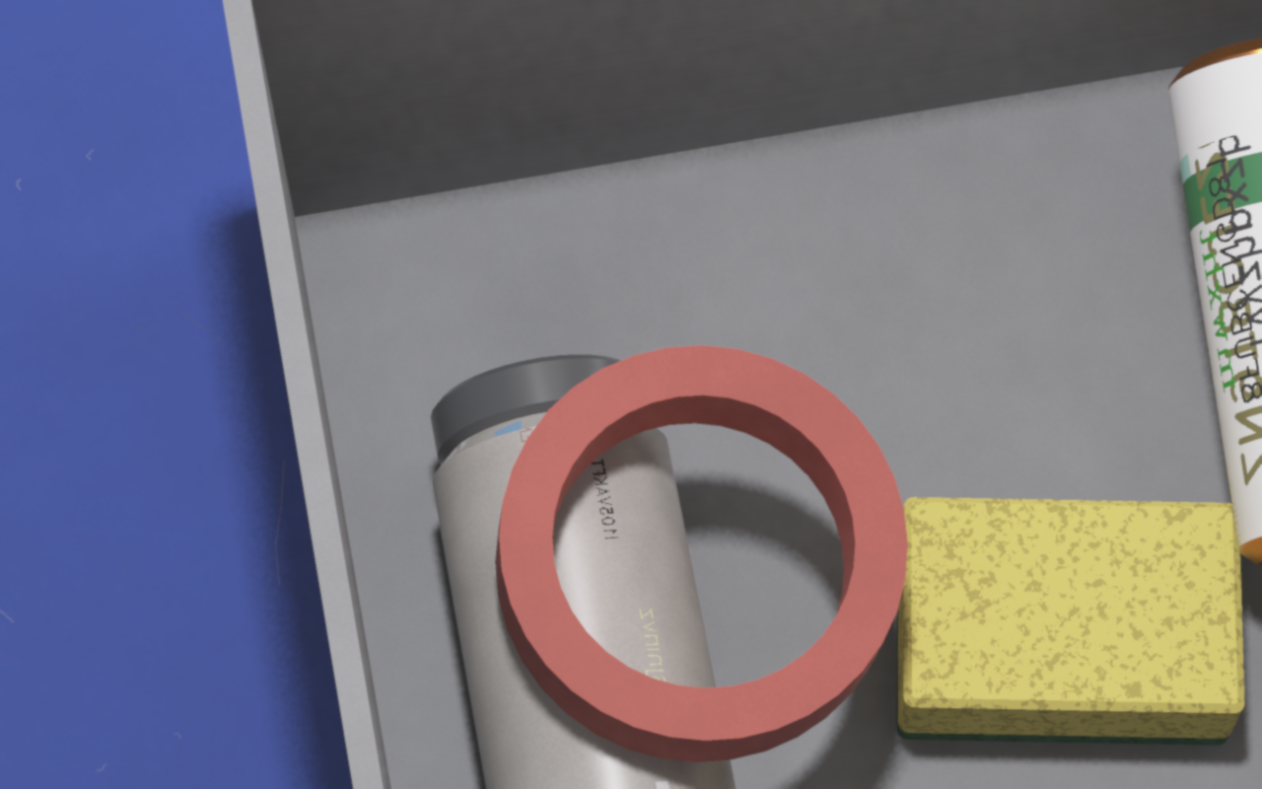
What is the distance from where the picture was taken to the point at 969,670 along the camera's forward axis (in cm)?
111.2

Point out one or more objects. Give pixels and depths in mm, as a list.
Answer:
- jar [597,570]: 1092 mm

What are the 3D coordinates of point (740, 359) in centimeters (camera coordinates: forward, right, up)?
(108.4, 2.8, 0.9)

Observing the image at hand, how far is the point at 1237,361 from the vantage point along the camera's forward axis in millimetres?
1109

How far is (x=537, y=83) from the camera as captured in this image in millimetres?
1138

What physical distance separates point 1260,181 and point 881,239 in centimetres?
12.5

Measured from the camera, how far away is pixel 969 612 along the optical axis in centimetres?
111.7

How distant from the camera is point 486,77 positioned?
1.128 m

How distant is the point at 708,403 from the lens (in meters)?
1.087

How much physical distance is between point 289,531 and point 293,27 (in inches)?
6.14

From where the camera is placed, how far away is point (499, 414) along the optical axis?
111.1 cm

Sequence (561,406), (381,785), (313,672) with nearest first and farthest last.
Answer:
(381,785)
(561,406)
(313,672)

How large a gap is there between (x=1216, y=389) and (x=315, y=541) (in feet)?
0.876

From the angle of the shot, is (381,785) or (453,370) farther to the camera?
(453,370)

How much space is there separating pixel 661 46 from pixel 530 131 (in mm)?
55

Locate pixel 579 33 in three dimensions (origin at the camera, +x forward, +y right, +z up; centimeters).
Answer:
(111.3, -1.3, 9.4)

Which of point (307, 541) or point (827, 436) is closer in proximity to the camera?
point (827, 436)

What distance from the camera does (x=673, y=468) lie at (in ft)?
3.830
